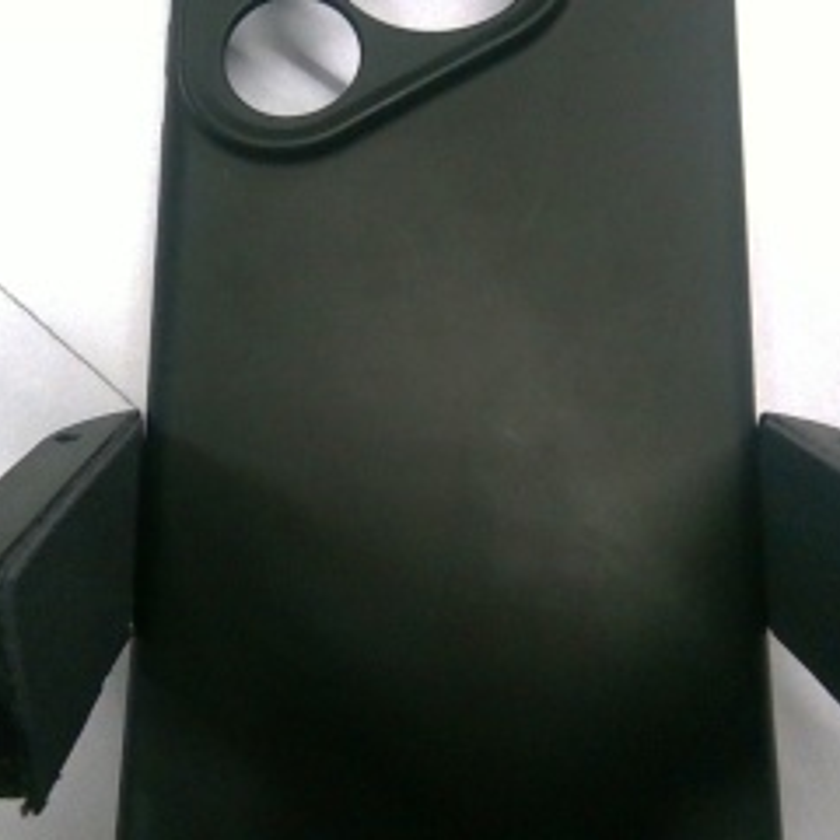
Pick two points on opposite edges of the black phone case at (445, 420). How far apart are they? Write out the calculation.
Actual size: about 6.6 cm
Endpoints: (148, 420), (750, 420)
Size in the image = 750 - 148 = 602 px
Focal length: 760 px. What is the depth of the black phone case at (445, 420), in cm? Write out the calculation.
Distance from the camera = focal length * actual size / size in the image = 760 * 6.6 / 602 = 8.3 cm
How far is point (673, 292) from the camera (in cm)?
8.4
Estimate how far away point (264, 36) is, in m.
0.111
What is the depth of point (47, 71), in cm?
11.2
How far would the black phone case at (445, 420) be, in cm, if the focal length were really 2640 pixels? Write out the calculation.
Distance from the camera = focal length * actual size / size in the image = 2640 * 6.6 / 602 = 28.9 cm
